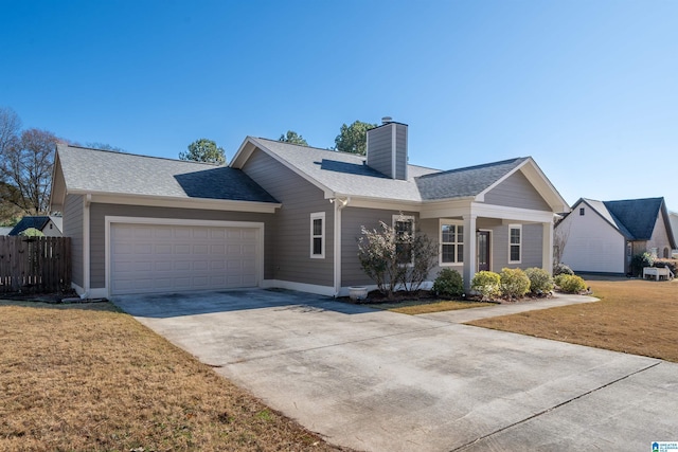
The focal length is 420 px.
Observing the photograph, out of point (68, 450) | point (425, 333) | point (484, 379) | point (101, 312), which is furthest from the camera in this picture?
point (101, 312)

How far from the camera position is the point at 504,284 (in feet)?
42.3

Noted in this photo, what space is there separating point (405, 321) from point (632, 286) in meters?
15.3

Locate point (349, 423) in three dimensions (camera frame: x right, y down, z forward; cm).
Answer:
(9, 181, 381)

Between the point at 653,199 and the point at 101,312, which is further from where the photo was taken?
the point at 653,199

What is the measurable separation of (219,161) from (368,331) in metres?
39.4

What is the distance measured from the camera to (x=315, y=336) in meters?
7.32

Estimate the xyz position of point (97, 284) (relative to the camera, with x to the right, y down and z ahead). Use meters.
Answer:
(-6.71, 1.62, 11.59)

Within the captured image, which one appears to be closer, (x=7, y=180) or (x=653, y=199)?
(x=653, y=199)

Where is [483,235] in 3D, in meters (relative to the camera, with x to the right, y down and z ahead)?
(6.00, 0.40, 17.27)

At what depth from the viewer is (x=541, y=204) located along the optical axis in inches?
619

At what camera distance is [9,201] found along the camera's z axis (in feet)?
121

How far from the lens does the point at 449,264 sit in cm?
1545

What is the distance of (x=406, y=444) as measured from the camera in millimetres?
3410

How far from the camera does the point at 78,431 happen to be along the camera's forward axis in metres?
3.47

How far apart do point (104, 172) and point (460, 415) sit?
12.7 meters

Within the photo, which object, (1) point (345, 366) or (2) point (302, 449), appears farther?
(1) point (345, 366)

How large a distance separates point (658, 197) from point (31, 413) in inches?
1357

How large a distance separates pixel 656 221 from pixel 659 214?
1564mm

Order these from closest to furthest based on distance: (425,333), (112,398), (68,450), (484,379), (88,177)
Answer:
(68,450) < (112,398) < (484,379) < (425,333) < (88,177)

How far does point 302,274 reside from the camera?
13680 millimetres

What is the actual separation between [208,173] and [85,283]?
5951mm

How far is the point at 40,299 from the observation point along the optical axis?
11.3 meters
